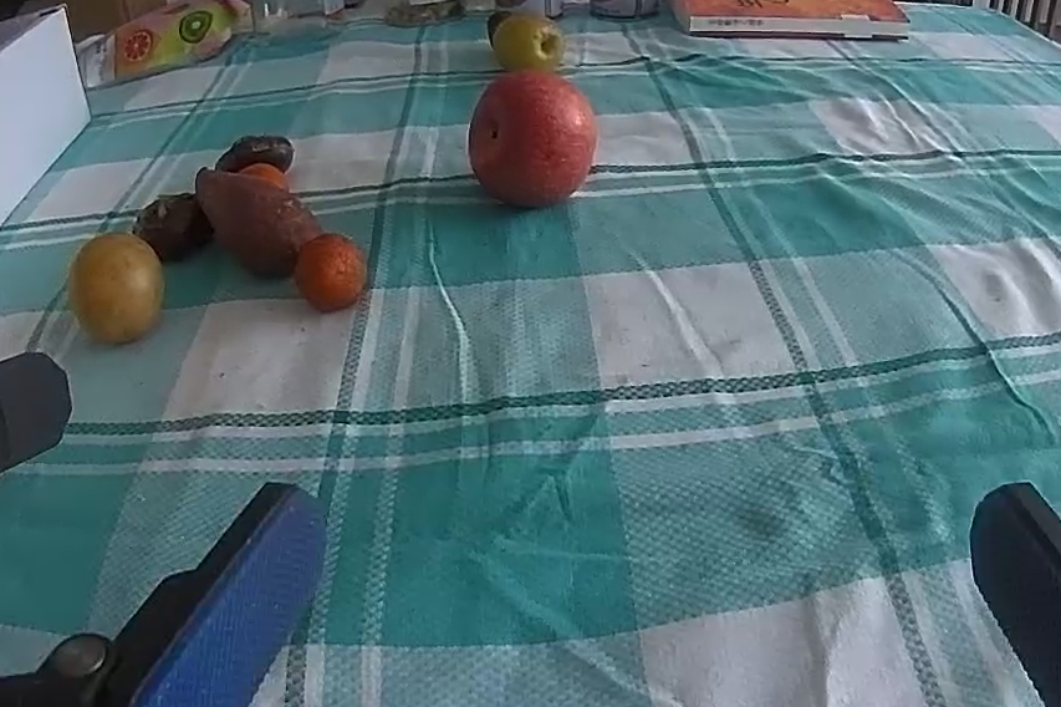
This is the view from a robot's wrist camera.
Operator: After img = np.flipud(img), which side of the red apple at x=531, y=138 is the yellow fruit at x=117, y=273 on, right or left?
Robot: Left.
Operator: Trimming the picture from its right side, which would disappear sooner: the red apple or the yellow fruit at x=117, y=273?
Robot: The red apple.
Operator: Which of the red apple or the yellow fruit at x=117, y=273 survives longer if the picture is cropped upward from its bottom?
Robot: The red apple.
